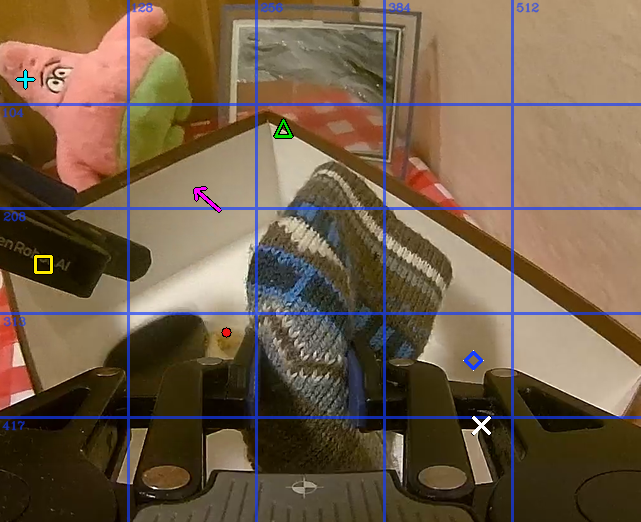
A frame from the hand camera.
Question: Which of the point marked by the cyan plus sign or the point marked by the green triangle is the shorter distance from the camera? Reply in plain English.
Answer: For the point marked by the cyan plus sign versus the point marked by the green triangle, closer to the camera is the point marked by the green triangle.

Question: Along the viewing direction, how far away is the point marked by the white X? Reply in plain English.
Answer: From where the picture was taken, the point marked by the white X is about 8.7cm away.

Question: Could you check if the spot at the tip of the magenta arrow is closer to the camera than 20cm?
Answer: No

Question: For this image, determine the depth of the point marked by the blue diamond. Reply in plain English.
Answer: The camera depth at the point marked by the blue diamond is 31.3cm.

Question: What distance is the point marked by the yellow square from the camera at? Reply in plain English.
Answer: Relative to the camera, the point marked by the yellow square sits at a depth of 15.1cm.

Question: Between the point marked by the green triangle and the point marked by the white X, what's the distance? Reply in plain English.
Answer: The point marked by the green triangle and the point marked by the white X sit about 32.5cm from each other.

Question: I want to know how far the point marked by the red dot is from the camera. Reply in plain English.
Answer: The point marked by the red dot has a depth from the camera of 34.2cm.

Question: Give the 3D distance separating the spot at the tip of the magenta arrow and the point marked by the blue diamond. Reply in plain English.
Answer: Between the spot at the tip of the magenta arrow and the point marked by the blue diamond, the distance is 25.1cm.

